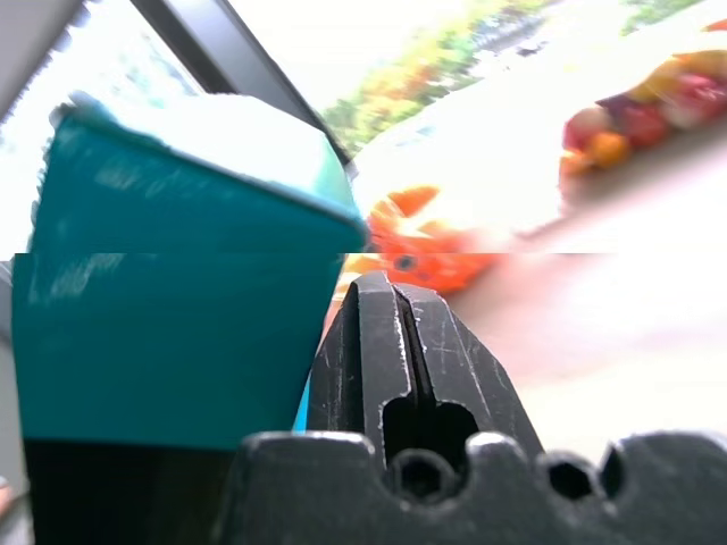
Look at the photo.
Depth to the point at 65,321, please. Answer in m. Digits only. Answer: 0.061
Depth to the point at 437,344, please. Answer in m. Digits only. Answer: 0.071
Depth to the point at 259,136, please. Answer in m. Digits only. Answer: 0.077
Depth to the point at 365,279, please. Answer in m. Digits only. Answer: 0.089
